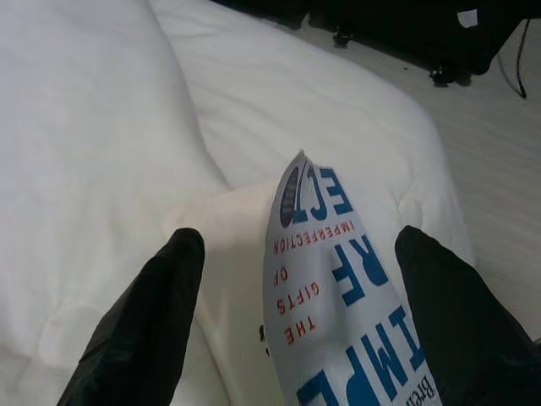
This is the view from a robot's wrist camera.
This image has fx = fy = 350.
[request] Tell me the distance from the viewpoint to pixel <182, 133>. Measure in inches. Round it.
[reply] around 9 inches
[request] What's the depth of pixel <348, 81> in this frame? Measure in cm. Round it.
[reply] around 30 centimeters
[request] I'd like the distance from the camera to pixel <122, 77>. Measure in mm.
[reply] around 259 millimeters
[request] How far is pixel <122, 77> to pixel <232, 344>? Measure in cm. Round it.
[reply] around 21 centimeters
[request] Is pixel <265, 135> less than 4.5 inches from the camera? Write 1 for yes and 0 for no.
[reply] 0
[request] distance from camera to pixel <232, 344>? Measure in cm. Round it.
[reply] around 17 centimeters
